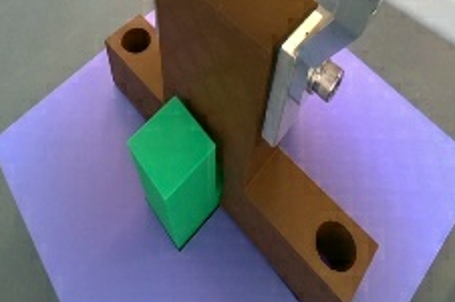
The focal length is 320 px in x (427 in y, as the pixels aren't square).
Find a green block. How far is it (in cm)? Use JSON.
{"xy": [174, 158], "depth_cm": 14.6}
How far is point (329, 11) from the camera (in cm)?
10.1
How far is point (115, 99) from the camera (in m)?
0.226
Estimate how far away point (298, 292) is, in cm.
16.8
